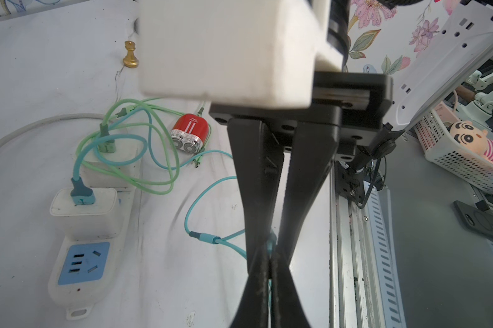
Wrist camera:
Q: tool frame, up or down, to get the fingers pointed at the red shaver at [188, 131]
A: down
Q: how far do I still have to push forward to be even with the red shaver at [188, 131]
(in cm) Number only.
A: 26.0
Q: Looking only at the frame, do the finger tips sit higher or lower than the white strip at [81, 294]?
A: higher
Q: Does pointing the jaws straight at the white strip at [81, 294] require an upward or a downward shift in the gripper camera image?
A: down
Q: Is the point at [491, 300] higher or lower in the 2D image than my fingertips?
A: lower
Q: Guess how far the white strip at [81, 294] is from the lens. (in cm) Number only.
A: 19.6
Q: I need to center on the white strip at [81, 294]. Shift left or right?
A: left
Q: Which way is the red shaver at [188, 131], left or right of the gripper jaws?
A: left
